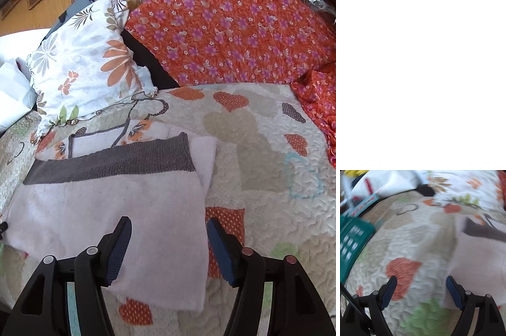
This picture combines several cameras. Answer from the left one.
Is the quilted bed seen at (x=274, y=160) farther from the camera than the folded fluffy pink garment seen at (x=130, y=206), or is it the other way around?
quilted bed
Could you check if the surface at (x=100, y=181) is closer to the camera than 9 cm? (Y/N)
N
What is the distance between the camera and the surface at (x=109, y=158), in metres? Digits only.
0.256
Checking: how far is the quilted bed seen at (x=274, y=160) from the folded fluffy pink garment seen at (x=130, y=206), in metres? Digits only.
0.242
